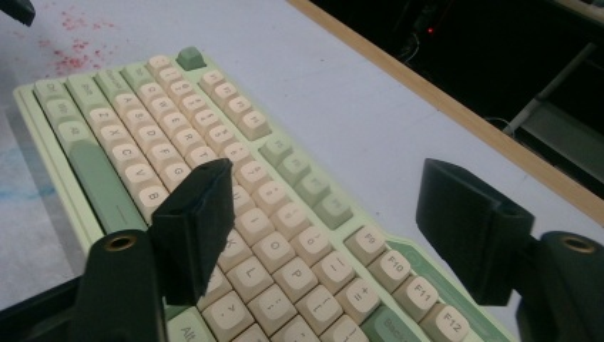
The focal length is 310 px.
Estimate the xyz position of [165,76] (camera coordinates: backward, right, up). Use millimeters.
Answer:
(-237, -104, 73)

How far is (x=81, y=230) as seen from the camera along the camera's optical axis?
0.518 feet

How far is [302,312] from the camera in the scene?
0.149m

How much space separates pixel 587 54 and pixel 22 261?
165.6 centimetres

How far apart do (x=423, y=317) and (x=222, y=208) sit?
129mm

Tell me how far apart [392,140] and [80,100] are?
26.5 centimetres

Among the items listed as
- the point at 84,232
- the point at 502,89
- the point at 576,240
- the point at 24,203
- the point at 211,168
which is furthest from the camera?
the point at 502,89

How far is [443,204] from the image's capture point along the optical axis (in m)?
0.089

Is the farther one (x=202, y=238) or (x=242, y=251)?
(x=242, y=251)

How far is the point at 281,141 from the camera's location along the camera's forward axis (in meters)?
0.212

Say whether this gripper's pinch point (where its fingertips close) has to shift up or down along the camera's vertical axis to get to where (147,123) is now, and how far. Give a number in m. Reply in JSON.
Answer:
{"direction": "up", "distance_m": 0.038}

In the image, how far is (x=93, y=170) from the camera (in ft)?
0.569

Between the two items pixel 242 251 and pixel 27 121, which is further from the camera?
pixel 27 121

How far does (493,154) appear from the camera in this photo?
34.4cm

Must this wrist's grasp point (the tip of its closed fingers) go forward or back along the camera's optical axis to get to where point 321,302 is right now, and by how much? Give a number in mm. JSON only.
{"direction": "forward", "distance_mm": 39}

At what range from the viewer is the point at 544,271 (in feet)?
0.199

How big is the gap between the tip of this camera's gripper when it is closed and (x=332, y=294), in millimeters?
73

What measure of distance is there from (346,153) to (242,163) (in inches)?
4.58

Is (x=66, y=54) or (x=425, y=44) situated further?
(x=425, y=44)

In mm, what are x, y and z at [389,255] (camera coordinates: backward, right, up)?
(-171, 49, -47)

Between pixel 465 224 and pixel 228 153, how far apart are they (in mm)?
152

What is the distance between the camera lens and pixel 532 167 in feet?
1.216

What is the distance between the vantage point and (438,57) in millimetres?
1669

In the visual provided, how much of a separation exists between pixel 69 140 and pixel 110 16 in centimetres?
22.8

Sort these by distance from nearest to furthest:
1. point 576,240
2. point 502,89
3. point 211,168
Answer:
point 576,240
point 211,168
point 502,89

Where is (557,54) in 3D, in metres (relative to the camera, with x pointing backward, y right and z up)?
(-1.246, 1.039, 0.470)

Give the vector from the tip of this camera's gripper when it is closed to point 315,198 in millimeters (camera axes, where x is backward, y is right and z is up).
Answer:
(-78, 0, -11)
